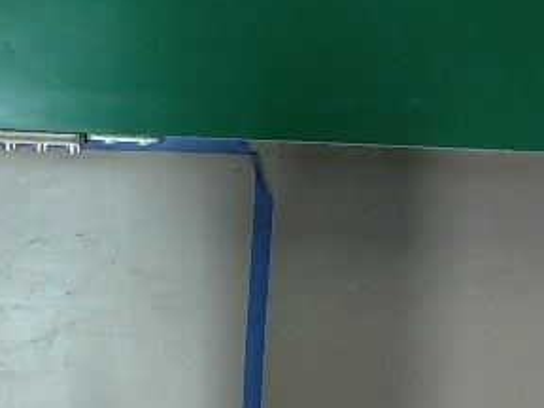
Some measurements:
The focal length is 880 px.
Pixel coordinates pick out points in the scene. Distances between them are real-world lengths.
From the spot at 263,93 to the spot at 53,401 it is 21.2 cm.
In camera coordinates, the spot at 116,114 has a depth of 37.9 cm.
The spot at 391,356 appears at a camera distance of 48.1 cm.
The camera sees the spot at 53,401 at a depth of 47.0 cm.
Relative to the camera, the spot at 248,374 sits at a depth of 47.6 cm.
As the crow flies, the spot at 412,246 to the spot at 391,356 is 6.1 cm.
Along the camera's viewing axis, the spot at 412,246 is 47.2 cm out.
The spot at 263,93 has a depth from the camera of 38.4 cm.
